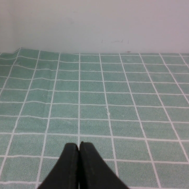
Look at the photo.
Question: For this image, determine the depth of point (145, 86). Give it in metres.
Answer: Around 0.486 metres

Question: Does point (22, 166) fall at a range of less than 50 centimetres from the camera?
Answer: Yes

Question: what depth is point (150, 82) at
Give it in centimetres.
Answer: Around 49.8 centimetres

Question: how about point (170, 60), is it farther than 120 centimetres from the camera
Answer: No

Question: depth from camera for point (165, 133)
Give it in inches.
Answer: Around 15.0 inches

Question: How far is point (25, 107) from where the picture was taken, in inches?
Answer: Around 15.6 inches

